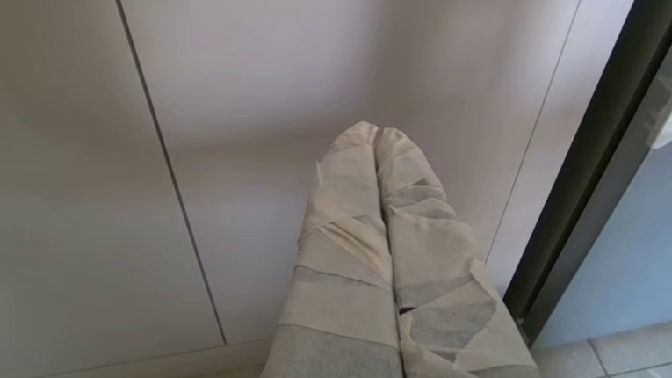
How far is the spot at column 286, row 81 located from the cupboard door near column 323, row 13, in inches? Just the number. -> 3.4
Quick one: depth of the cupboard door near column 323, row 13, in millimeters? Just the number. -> 543
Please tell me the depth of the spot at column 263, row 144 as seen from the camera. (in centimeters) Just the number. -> 66.1
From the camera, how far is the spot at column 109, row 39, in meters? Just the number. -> 0.509
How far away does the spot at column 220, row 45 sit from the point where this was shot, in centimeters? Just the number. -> 54.2
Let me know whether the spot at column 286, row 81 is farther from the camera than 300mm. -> Yes.
